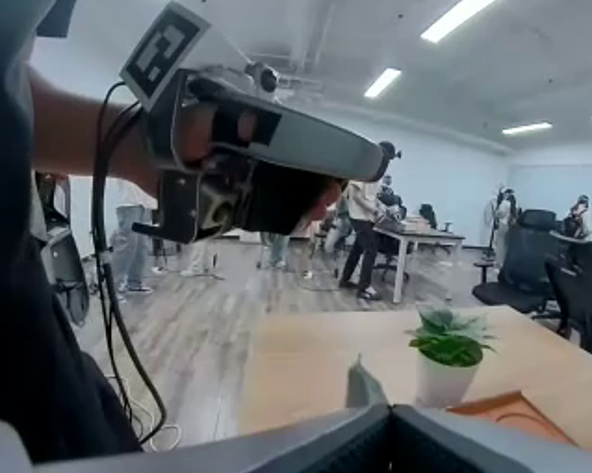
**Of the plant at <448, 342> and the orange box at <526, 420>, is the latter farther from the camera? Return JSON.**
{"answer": false}

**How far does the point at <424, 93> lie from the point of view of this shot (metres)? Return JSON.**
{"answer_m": 4.90}

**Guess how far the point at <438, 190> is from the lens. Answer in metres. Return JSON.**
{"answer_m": 5.12}

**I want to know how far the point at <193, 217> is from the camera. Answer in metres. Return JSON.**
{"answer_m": 0.20}

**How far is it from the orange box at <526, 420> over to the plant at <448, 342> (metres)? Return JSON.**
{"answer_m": 0.15}

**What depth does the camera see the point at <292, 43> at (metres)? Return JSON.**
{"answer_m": 4.28}

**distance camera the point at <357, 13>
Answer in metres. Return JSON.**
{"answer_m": 3.37}

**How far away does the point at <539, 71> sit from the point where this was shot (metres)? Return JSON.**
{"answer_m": 3.18}

